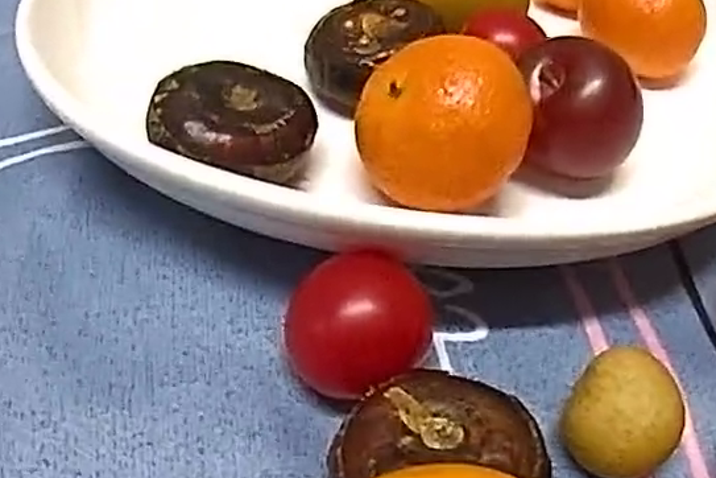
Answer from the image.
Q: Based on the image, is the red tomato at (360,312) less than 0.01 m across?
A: No.
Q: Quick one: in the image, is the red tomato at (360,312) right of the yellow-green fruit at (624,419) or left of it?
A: Left.
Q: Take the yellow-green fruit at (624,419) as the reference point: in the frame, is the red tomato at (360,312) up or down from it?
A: Up.
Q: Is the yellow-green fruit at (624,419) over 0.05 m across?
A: No.
